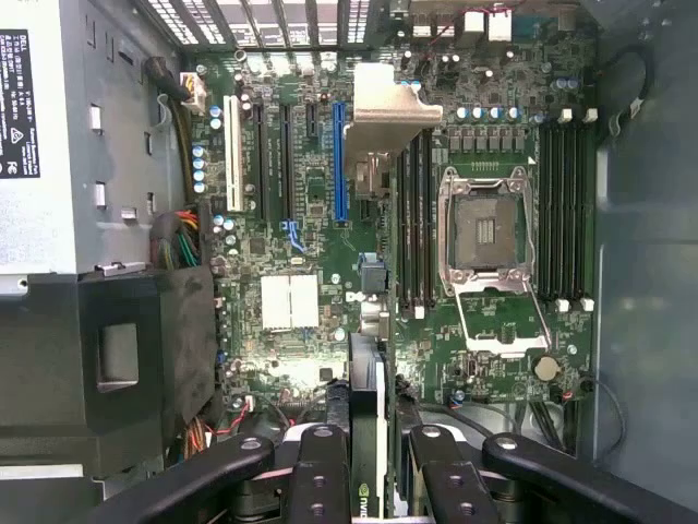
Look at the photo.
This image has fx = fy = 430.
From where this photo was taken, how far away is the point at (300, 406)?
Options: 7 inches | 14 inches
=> 14 inches
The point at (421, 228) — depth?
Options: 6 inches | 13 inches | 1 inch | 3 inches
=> 13 inches
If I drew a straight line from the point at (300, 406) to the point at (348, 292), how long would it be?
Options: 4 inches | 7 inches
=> 4 inches
